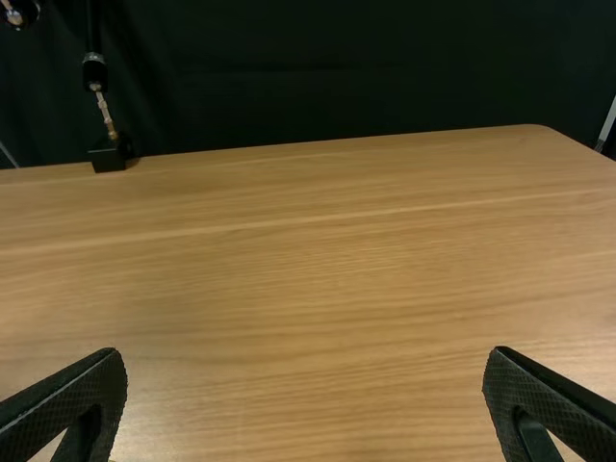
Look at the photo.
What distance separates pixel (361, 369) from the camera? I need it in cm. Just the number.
26.2

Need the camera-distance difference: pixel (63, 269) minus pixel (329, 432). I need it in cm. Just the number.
14.5

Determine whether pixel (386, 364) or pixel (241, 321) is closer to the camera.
pixel (386, 364)

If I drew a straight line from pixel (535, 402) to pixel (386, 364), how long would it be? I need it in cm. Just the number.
20.0

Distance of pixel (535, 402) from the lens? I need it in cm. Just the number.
7.3

